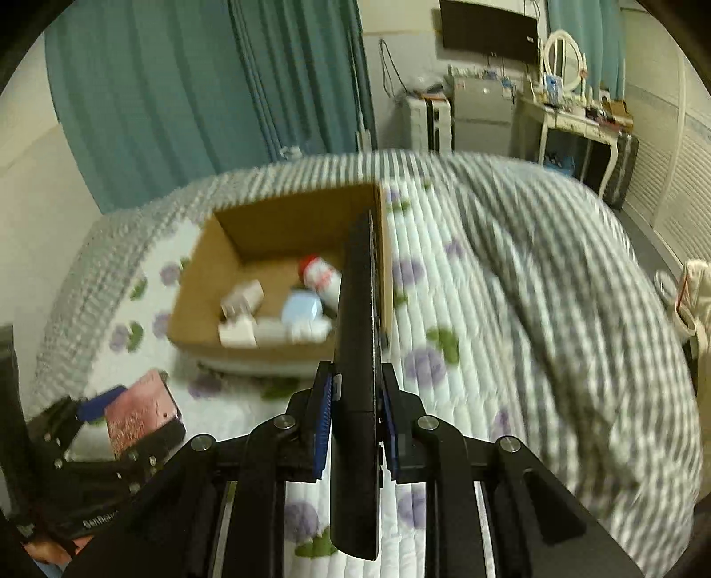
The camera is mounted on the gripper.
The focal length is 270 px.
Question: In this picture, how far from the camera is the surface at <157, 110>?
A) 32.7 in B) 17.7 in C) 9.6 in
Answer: A

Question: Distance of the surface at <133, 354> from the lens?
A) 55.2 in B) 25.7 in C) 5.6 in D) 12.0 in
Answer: D

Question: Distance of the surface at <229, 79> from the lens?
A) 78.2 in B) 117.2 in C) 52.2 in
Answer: C

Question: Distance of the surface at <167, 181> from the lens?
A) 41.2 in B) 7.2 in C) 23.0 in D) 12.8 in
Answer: A

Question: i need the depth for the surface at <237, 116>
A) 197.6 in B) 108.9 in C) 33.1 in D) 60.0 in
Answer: D

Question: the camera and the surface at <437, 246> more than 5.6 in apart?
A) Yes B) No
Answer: A

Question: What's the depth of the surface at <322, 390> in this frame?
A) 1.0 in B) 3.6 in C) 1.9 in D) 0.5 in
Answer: B

